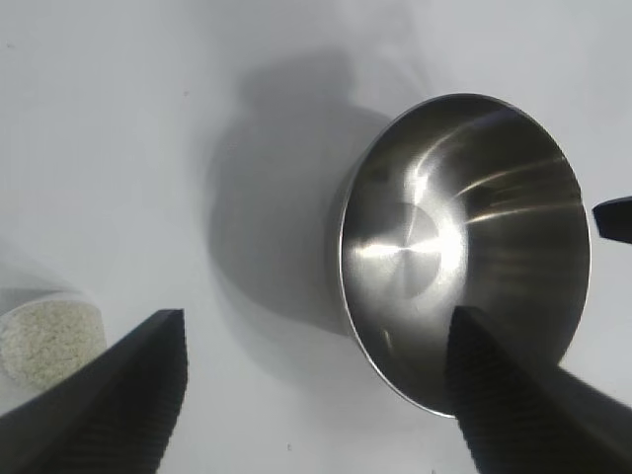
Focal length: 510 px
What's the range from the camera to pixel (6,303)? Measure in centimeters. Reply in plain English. It's roughly 30.9 cm from the lens.
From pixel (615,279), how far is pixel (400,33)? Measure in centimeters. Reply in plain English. Estimated: 31.2 cm.
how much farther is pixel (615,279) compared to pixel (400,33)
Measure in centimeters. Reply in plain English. Pixel (615,279) is 6.7 cm farther back.
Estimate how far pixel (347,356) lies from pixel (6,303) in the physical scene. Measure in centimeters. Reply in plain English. I'd say 23.5 cm.
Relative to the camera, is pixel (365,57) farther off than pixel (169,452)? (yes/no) yes
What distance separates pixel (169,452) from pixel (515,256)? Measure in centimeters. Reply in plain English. 27.9 cm
